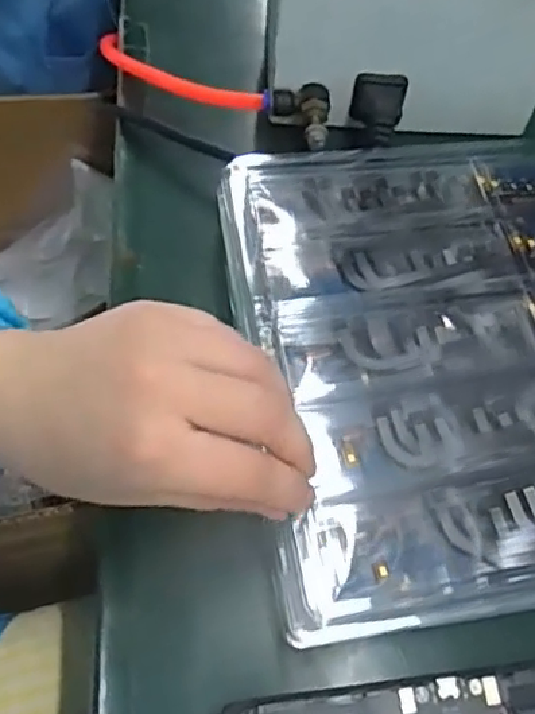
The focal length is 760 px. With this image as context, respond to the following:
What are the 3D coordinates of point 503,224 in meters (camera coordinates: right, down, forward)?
(0.121, -0.069, 0.382)

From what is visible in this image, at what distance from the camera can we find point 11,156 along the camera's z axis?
0.751 metres

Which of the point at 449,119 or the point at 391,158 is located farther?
the point at 449,119

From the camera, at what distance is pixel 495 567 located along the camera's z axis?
309 mm

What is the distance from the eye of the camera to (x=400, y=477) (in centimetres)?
31.8

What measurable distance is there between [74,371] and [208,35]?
1.000ft

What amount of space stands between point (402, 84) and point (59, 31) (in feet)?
1.590

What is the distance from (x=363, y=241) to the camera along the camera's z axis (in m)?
0.369

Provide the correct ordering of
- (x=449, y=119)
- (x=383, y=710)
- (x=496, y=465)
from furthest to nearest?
(x=449, y=119) > (x=496, y=465) > (x=383, y=710)

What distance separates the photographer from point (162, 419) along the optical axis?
0.820ft

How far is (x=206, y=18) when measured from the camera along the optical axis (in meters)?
0.493

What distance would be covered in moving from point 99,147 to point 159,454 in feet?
1.901

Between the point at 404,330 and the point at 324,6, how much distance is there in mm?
174

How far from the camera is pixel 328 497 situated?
1.008 ft

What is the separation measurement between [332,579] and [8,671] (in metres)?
0.274

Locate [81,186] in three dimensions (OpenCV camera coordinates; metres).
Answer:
(-0.184, -0.171, 0.753)

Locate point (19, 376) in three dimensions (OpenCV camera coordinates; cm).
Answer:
(-8.8, 0.6, 28.0)

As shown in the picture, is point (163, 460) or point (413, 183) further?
point (413, 183)

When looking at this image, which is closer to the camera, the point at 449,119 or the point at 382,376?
the point at 382,376

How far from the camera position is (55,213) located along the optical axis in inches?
31.78

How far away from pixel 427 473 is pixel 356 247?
0.379 feet

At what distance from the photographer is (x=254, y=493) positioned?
0.274m

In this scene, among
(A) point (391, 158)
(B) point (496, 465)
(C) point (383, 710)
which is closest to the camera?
(C) point (383, 710)
